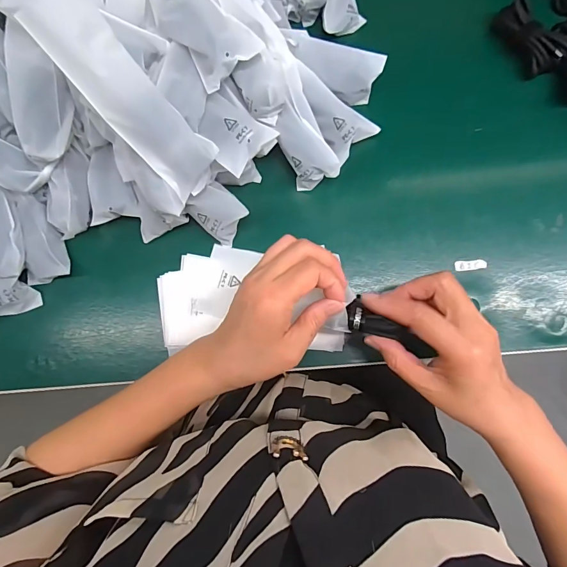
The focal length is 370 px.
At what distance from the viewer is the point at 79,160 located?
1.171ft

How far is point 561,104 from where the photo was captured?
1.203ft

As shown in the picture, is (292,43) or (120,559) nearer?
(120,559)

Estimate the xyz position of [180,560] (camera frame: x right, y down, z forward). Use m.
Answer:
(-0.051, 0.136, 0.183)

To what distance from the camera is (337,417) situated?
0.364 m

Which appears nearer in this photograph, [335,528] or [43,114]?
[335,528]

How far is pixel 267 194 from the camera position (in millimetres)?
385

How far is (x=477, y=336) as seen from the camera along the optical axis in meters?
0.264

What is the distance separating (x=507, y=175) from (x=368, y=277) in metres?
0.181

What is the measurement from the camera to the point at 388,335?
0.299 metres

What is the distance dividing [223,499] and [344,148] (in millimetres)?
306

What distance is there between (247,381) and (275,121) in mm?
235

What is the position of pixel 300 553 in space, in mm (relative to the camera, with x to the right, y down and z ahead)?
(8, 135, 186)

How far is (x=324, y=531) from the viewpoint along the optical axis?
7.70 inches

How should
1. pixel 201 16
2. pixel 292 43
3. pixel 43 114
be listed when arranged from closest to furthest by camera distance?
pixel 201 16, pixel 43 114, pixel 292 43

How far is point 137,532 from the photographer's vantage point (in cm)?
20.1

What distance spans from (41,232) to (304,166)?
0.268 m

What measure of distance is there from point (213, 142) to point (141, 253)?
0.135m

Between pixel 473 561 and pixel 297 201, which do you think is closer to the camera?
pixel 473 561

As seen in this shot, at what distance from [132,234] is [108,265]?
42 millimetres

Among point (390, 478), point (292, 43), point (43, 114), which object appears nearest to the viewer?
point (390, 478)

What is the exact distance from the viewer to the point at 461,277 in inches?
14.08

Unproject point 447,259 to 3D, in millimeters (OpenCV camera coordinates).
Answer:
(158, -24, 361)
